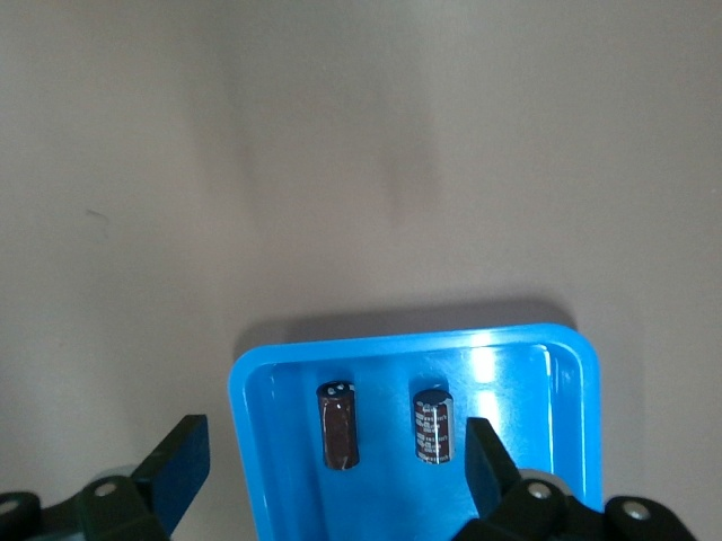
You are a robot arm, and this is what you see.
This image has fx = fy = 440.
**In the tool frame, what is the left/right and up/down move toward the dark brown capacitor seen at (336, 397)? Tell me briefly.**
Shift 0.4 inches left and 1.6 inches down.

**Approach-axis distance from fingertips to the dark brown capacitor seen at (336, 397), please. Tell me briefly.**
About 6.1 inches along the axis.

